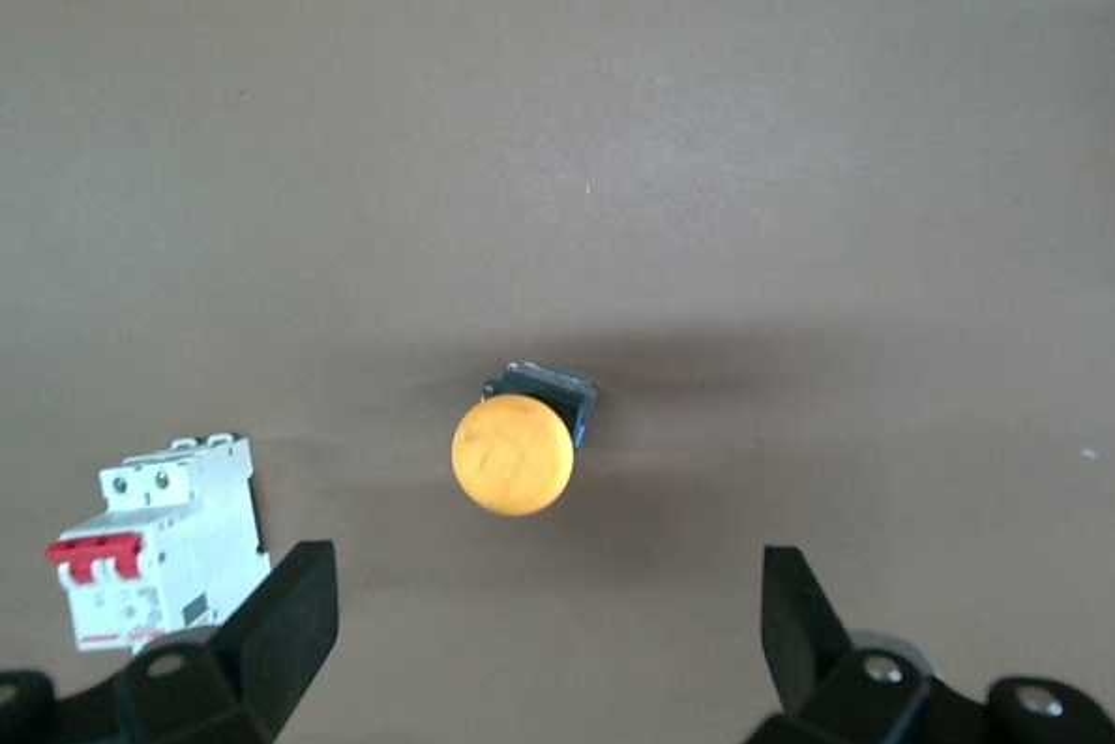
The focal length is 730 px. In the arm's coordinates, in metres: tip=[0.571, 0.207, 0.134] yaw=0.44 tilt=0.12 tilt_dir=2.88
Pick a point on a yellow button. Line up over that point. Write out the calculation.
Yellow button: pixel (512, 450)
Spot straight below the gripper: (606, 429)
Error right in the picture: about -0.023 m
Error up in the picture: about 0.010 m, after correcting for the viewing angle (in raw pixels, the point is below the landing spot)
Picture right, in the arm's axes = (cos(yaw), sin(yaw)) = (cos(0.44), sin(0.44)) = (0.905, 0.426)
Picture up, in the arm's axes = (-sin(yaw), cos(yaw)) = (-0.426, 0.905)
Move = error right * picture right + error up * picture up = -0.023 * (0.905, 0.426) + 0.010 * (-0.426, 0.905) = (-0.025, -0.001) m
New position = tip + move = (0.571, 0.207) + (-0.025, -0.001) = (0.546, 0.206) m
Length of the move = sqrt((-0.025)^2 + (-0.001)^2) = 0.025 m
Lined up before the move (within 0.02 m)? 0.025 >= 0.02, so no
